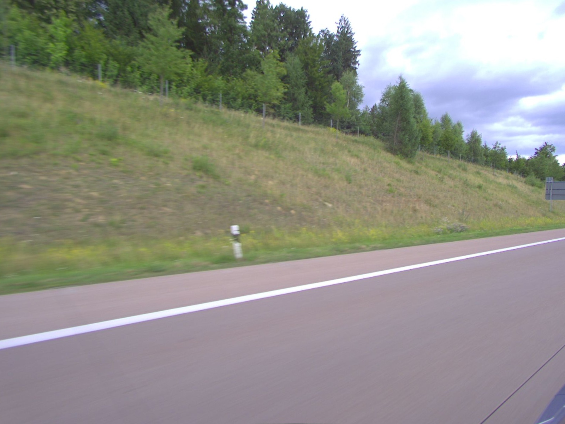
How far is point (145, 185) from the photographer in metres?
15.4

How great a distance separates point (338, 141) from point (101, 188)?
26.2 m

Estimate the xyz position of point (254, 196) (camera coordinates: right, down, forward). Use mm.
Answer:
(-1404, -779, 18112)

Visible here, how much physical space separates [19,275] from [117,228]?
408 cm

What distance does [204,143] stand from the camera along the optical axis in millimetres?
22462

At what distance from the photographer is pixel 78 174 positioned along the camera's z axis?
14.5 meters

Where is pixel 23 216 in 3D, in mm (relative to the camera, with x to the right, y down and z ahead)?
(-8117, 130, 11347)

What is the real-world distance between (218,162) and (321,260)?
12.3 metres

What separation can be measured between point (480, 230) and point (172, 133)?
19649 mm

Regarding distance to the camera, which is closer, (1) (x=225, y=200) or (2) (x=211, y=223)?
(2) (x=211, y=223)

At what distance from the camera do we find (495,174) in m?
62.0

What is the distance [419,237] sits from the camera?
16.1m

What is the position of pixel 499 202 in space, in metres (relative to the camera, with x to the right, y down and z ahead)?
(23.78, -0.95, 37.42)

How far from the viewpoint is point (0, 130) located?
587 inches

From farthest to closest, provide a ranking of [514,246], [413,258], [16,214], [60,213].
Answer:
[514,246], [60,213], [16,214], [413,258]

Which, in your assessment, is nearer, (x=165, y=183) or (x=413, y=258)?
(x=413, y=258)

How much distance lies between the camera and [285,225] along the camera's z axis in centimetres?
1630

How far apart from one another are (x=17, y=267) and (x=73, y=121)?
41.1 feet

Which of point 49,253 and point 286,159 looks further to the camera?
point 286,159

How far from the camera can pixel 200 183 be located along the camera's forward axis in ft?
56.7

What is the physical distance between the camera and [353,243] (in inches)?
509

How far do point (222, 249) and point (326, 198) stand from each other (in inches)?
431

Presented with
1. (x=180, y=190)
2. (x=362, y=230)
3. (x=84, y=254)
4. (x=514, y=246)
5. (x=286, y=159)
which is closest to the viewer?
(x=84, y=254)
